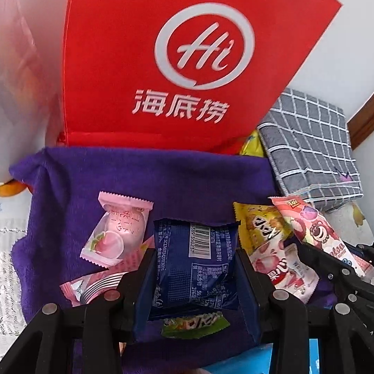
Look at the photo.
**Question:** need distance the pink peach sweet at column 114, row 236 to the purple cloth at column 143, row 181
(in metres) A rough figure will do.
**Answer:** The actual distance between the pink peach sweet at column 114, row 236 and the purple cloth at column 143, row 181 is close to 0.08 metres.

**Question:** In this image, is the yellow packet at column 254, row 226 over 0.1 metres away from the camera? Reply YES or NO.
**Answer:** YES

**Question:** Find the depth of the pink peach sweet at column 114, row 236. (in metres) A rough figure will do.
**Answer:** The pink peach sweet at column 114, row 236 appears at a camera distance of 0.17 metres.

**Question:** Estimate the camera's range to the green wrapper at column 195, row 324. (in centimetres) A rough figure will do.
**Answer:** The z-distance from the camera to the green wrapper at column 195, row 324 is 13 centimetres.

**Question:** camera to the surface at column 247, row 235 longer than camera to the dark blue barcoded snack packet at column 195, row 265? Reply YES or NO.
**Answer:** YES

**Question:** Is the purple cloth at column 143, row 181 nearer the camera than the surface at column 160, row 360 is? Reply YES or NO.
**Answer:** NO

